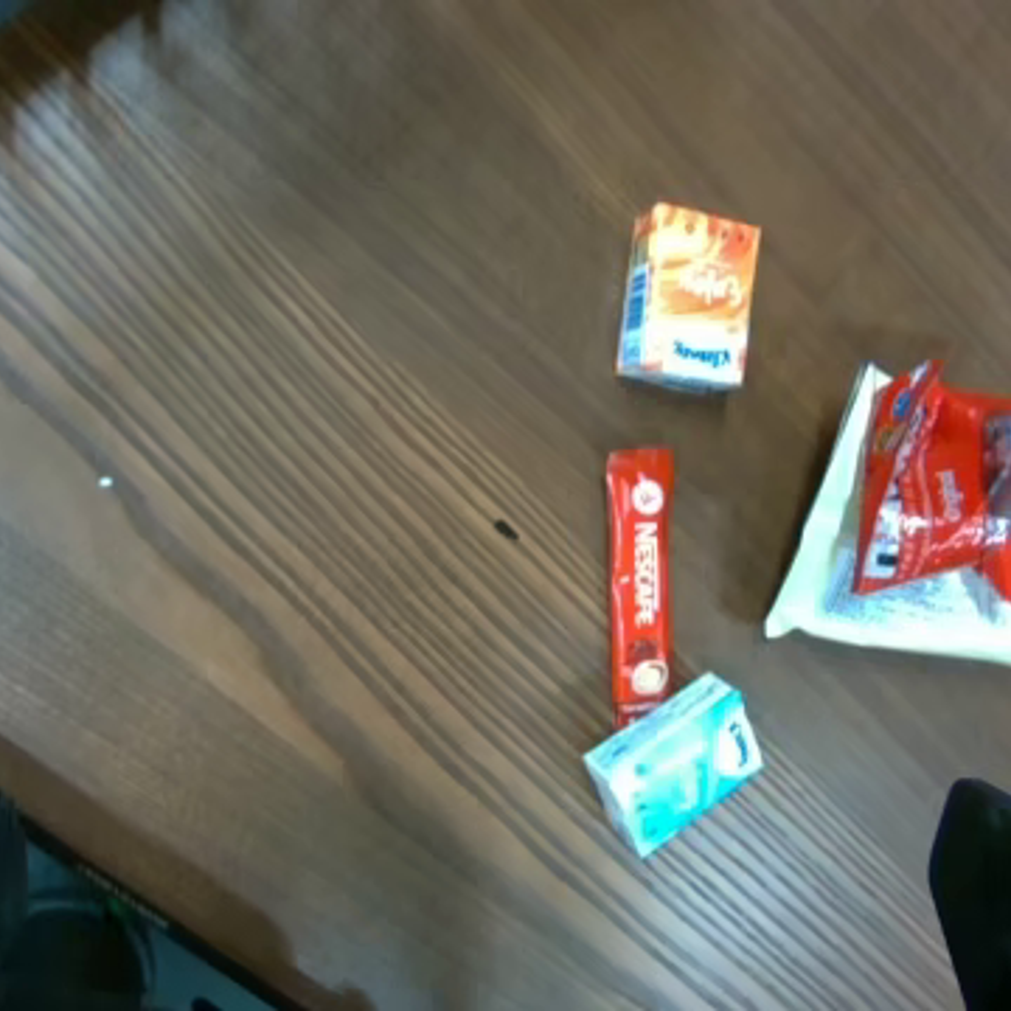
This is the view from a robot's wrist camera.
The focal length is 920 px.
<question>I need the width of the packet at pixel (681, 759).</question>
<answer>0.048 m.</answer>
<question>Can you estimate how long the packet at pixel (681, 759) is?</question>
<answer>0.075 m.</answer>
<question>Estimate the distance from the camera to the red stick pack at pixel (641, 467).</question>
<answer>0.414 m.</answer>
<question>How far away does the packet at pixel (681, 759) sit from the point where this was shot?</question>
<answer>0.400 m.</answer>
